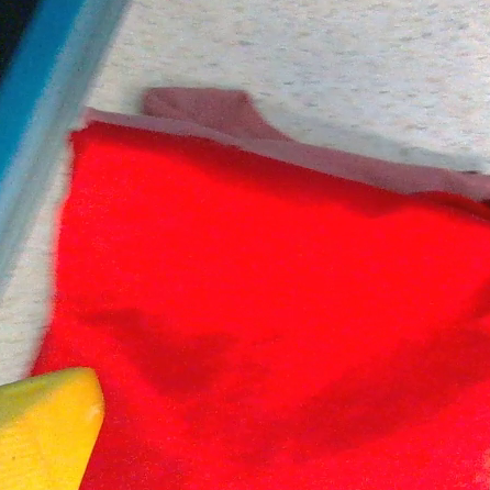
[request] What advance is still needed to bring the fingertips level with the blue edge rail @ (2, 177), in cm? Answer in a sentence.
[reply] The remaining forward travel before the fingers are even with the blue edge rail @ (2, 177) is 20.3 centimetres.
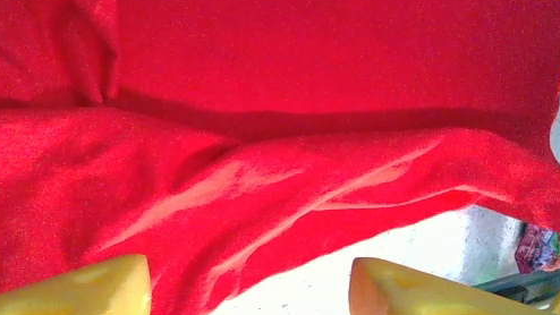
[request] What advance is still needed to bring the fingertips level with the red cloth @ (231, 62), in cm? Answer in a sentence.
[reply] The remaining forward travel before the fingers are even with the red cloth @ (231, 62) is 16.2 centimetres.
